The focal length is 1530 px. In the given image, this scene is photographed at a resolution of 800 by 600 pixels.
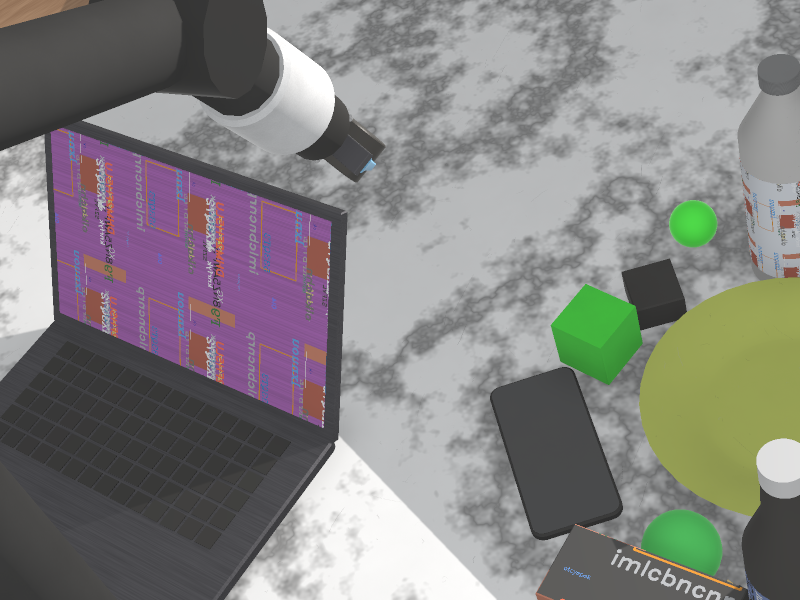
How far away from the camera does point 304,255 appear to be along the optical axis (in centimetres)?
118.9

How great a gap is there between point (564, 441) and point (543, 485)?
0.04 meters

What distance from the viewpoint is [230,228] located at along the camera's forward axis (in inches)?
48.38

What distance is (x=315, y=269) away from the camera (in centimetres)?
118.7

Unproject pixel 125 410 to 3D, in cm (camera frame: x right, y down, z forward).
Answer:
(-23.6, 9.5, 131.6)

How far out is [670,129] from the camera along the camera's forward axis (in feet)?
4.56

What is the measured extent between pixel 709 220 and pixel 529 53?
0.32 m

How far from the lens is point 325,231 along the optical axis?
116.8cm

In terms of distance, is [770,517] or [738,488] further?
[738,488]

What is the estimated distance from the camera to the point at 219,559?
1194 millimetres

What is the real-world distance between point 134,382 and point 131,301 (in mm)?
71

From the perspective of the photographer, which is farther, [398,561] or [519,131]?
[519,131]

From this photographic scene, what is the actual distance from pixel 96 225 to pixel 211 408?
19.1cm

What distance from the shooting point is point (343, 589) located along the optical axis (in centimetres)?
116.4

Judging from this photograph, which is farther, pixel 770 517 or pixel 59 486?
pixel 59 486

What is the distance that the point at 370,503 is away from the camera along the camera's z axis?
3.964ft

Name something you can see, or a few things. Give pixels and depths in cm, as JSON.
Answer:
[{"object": "laptop", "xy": [176, 363], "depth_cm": 132.5}, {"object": "phone", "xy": [555, 454], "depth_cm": 118.6}]

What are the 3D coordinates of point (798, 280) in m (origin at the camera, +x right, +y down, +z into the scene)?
(0.317, -0.015, 1.219)
